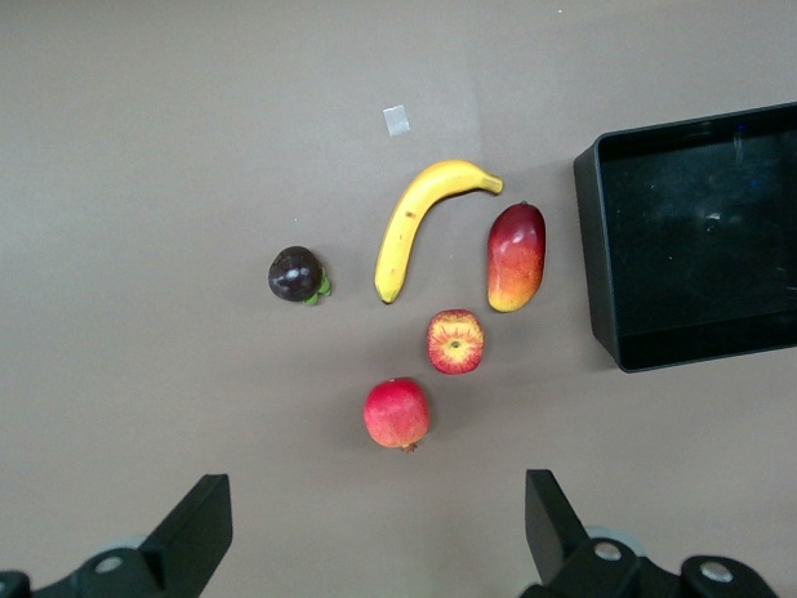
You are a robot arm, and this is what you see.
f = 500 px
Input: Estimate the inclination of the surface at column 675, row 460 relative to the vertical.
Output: 90 degrees.
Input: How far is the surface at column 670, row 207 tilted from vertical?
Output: 90 degrees.
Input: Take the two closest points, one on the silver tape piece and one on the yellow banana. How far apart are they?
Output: 5.4 cm.
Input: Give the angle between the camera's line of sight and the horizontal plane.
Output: 80 degrees.
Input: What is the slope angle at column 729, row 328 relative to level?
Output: 87 degrees.
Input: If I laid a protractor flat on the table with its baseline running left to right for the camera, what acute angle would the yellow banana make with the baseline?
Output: 47 degrees.
